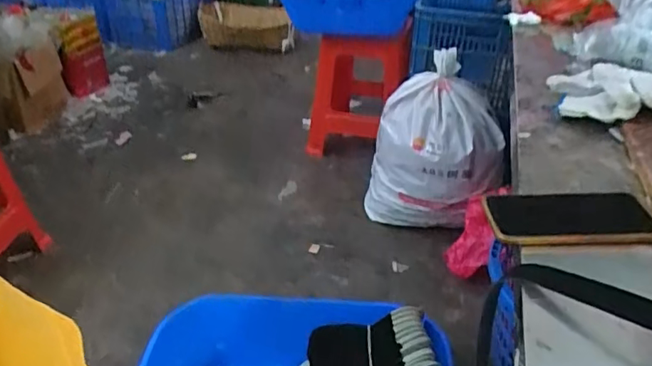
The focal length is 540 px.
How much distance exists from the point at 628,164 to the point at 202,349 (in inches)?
37.13

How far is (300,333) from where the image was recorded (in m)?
1.17

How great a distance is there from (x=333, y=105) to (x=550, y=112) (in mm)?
1424

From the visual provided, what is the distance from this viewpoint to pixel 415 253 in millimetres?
1598

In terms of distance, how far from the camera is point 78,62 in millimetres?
2438

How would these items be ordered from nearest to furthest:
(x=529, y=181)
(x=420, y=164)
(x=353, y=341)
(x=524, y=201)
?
(x=524, y=201) → (x=529, y=181) → (x=353, y=341) → (x=420, y=164)

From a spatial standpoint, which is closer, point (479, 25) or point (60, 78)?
point (479, 25)

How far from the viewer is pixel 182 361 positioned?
3.973ft

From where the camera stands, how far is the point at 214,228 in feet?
5.96

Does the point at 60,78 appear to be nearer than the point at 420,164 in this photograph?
No

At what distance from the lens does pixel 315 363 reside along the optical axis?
111.9 cm

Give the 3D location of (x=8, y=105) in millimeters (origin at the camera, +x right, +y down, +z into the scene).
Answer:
(-1238, -302, 2115)

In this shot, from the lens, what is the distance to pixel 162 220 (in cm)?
180.1

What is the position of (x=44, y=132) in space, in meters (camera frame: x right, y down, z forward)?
(-1.163, -0.210, 2.238)

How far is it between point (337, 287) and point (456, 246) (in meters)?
0.35

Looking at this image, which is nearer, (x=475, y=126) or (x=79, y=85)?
(x=475, y=126)

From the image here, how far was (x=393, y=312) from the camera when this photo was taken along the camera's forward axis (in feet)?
3.59

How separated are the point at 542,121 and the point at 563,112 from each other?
0.107 feet

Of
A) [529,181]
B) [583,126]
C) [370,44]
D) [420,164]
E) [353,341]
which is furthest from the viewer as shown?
[370,44]

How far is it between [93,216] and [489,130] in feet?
4.22

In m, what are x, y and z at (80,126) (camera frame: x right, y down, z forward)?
(-1.051, -0.243, 2.322)

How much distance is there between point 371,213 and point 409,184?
176 millimetres

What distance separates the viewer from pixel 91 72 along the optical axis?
243.8cm
